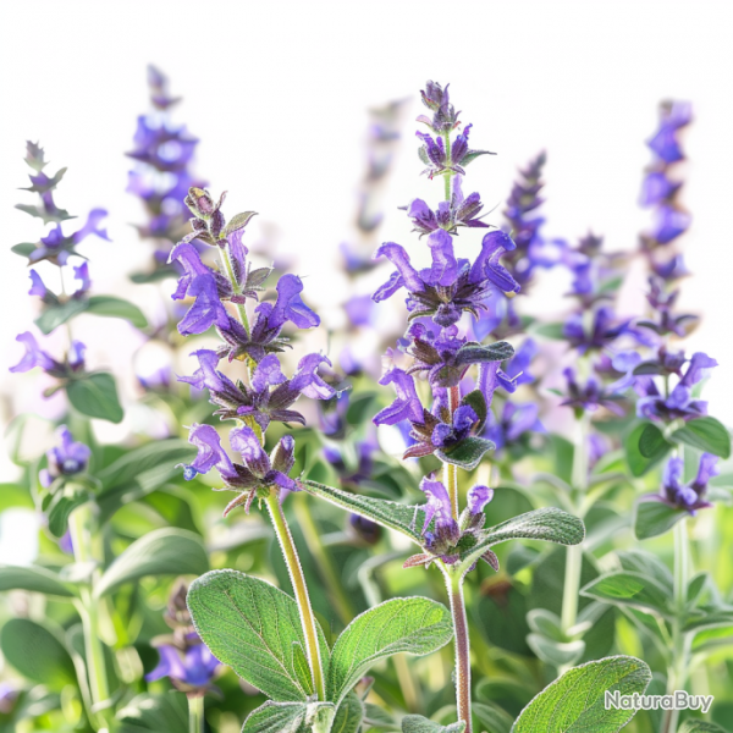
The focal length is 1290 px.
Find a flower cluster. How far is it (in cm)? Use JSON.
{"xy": [247, 348], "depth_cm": 37.8}
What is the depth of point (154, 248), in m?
0.667
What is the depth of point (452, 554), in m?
0.391
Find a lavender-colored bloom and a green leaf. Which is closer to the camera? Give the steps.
Lavender-colored bloom: pixel (676, 396), depth ≈ 50.0 cm
Green leaf: pixel (252, 630), depth ≈ 40.3 cm
Depths: 40.3 < 50.0
Closer: green leaf
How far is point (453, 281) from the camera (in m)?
0.386
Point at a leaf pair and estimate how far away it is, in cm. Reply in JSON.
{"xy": [281, 644], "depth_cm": 40.5}
